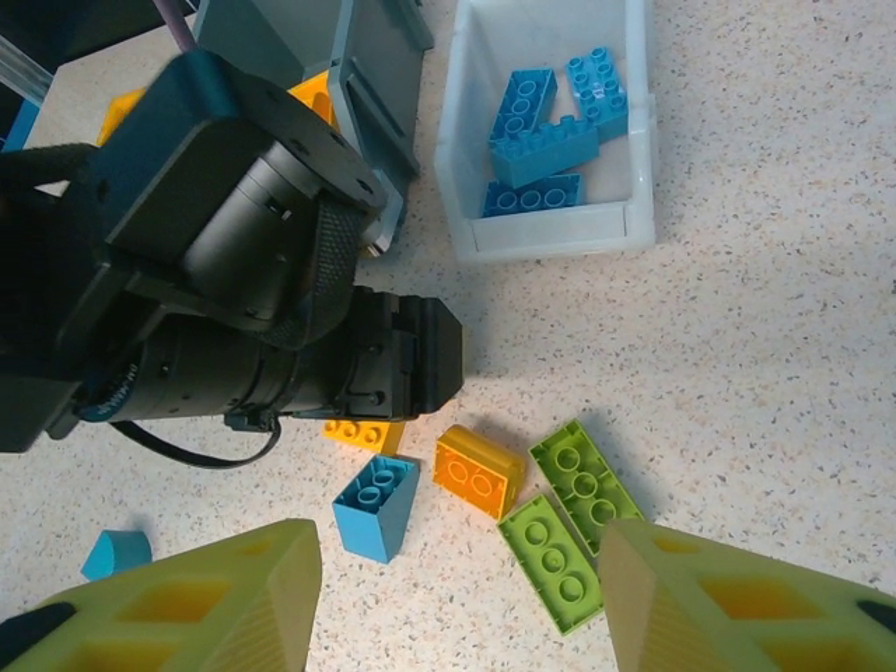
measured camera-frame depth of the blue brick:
13in
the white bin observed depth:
13in
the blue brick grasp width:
2in
